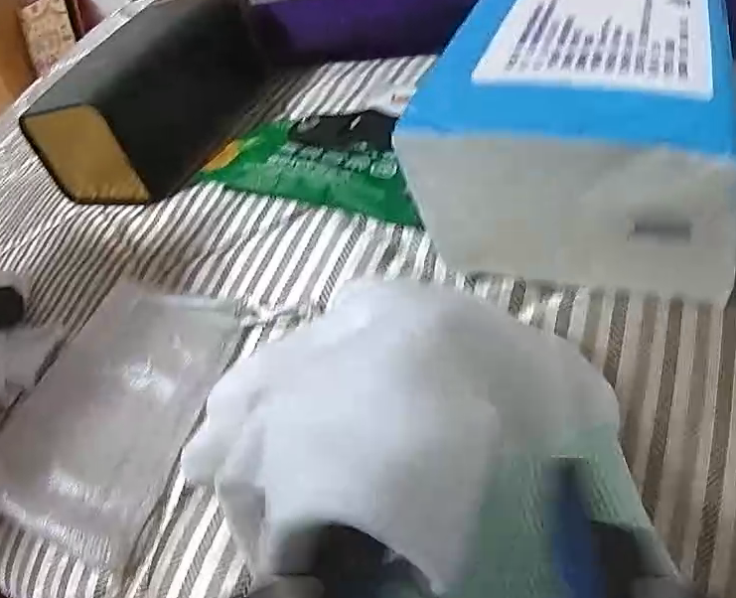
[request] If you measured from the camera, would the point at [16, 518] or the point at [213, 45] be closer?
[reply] point at [16, 518]
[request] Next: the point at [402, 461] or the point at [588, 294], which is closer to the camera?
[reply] point at [402, 461]
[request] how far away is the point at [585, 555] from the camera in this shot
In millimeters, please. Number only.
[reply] 85
